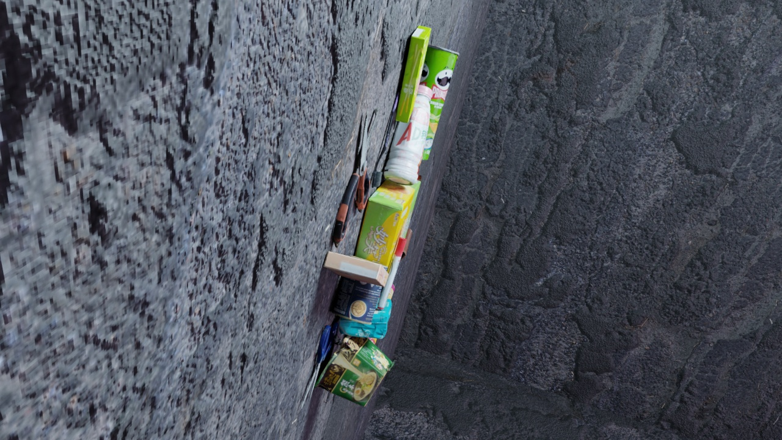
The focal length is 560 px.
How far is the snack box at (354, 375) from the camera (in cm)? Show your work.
Edge pixels: (371, 340), (338, 395)
Real size ~ 12.6 cm
Apparent size = sqrt((371 - 338)**2 + (395 - 340)**2) = 64 px
Distance = focal length * real size / apparent size = 560 * 12.6 / 64 = 110.2 cm
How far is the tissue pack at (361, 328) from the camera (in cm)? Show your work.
Edge pixels: (339, 328), (392, 306)
Real size ~ 11.5 cm
Apparent size = sqrt((392 - 339)**2 + (328 - 306)**2) = 57 px
Distance = focal length * real size / apparent size = 560 * 11.5 / 57 = 113.0 cm
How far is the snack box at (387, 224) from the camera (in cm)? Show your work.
Edge pixels: (417, 181), (383, 265)
Real size ~ 18.5 cm
Apparent size = sqrt((417 - 383)**2 + (265 - 181)**2) = 91 px
Distance = focal length * real size / apparent size = 560 * 18.5 / 91 = 113.8 cm
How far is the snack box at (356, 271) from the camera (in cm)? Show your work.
Edge pixels: (325, 259), (387, 277)
Real size ~ 10.4 cm
Apparent size = sqrt((387 - 325)**2 + (277 - 259)**2) = 65 px
Distance = focal length * real size / apparent size = 560 * 10.4 / 65 = 89.6 cm
